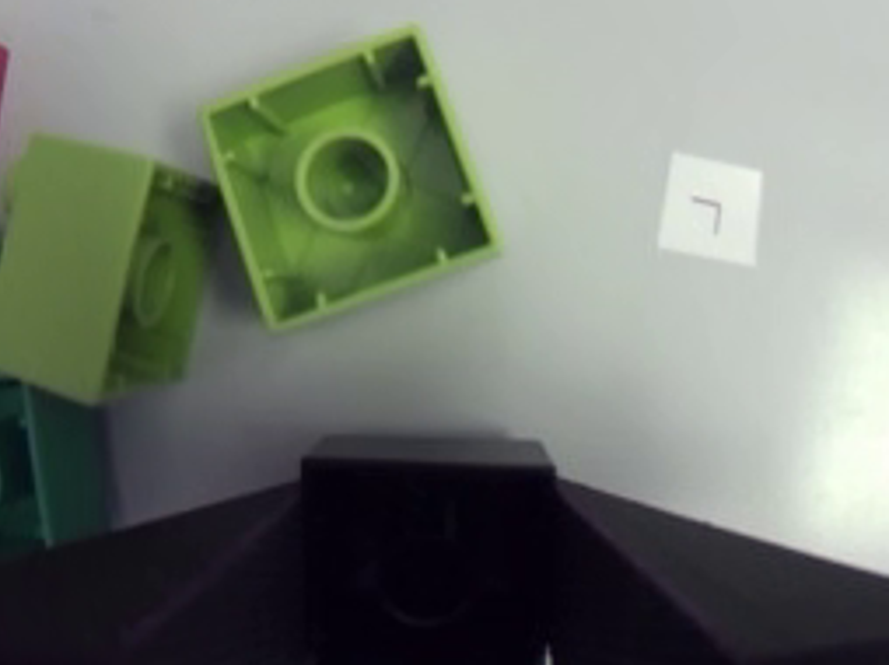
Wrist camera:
Question: How broad is the light green brick near (348, 173) in cm? Tell me briefly.
Answer: About 3.1 centimeters.

Question: What distance separates the black brick near (428, 558) from the camera in cm? Tell me briefly.
Answer: Depth: 9.8 centimeters.

